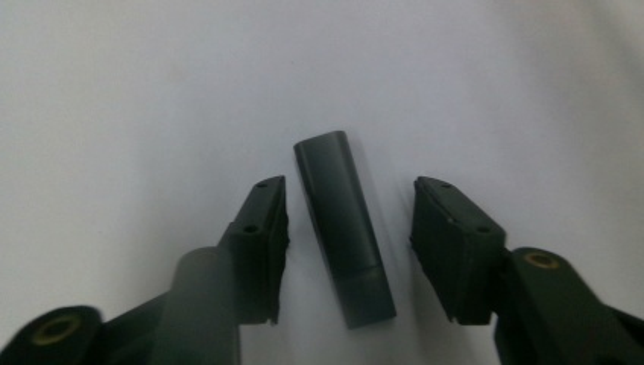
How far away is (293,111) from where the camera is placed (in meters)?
0.12

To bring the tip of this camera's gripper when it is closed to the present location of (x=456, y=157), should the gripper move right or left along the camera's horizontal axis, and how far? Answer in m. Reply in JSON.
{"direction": "right", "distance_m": 0.038}

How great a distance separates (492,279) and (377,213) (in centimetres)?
4.8

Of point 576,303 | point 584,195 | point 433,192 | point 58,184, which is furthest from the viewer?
point 58,184

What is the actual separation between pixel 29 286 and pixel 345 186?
0.402ft

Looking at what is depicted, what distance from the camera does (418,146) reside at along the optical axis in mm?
116

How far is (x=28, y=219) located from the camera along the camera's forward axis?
0.13 metres

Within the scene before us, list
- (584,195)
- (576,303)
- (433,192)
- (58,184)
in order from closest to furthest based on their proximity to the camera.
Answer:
(576,303) → (433,192) → (584,195) → (58,184)

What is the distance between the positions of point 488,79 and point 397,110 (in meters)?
0.03

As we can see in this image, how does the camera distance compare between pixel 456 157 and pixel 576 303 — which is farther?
pixel 456 157

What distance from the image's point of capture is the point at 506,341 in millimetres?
65

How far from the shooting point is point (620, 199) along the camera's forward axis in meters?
0.11

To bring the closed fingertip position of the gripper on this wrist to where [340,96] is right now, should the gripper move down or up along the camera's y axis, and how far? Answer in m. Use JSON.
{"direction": "up", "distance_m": 0.038}

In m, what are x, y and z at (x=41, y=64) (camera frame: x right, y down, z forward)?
(-0.119, -0.050, 0.139)

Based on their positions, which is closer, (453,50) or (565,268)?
(565,268)

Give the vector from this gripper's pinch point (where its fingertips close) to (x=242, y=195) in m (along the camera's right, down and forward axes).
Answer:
(-0.037, -0.002, 0.007)

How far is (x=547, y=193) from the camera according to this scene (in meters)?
0.11

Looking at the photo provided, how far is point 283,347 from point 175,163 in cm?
7.7

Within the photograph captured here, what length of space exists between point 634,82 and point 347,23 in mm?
102

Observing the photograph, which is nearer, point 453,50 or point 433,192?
point 433,192

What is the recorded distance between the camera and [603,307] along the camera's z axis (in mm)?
53

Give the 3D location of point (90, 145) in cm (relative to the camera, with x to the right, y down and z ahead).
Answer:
(-9.1, -1.4, 13.0)

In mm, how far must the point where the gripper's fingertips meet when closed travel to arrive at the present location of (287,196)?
21

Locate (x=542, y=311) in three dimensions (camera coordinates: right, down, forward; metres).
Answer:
(0.035, 0.021, 0.052)

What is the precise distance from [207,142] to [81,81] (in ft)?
0.21

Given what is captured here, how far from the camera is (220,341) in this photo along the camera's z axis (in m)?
0.05

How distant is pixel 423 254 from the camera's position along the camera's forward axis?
3.46 inches
